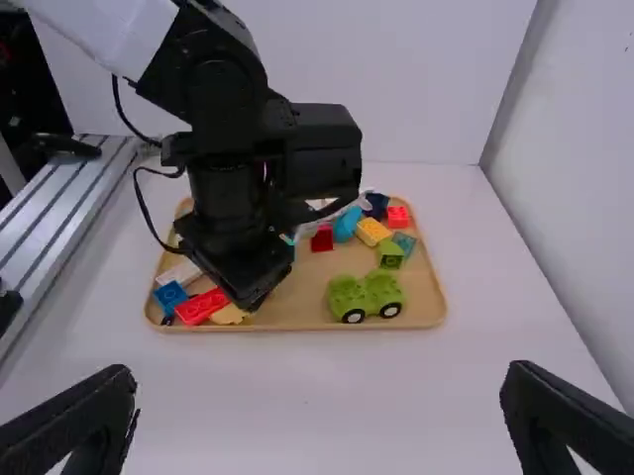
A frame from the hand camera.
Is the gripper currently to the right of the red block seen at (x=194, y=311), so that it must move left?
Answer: Yes.
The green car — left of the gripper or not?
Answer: No.
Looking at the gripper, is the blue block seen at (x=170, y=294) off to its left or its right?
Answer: Left.
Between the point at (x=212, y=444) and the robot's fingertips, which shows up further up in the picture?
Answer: The robot's fingertips.
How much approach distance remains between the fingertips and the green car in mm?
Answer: 333 millimetres.
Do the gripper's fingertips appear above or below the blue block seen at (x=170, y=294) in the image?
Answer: Below.
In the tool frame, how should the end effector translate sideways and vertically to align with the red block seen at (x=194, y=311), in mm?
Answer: 150 millimetres left, 205 millimetres down.
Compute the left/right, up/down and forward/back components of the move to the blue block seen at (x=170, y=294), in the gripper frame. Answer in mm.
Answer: 181 millimetres left, 190 millimetres down, 325 millimetres forward.
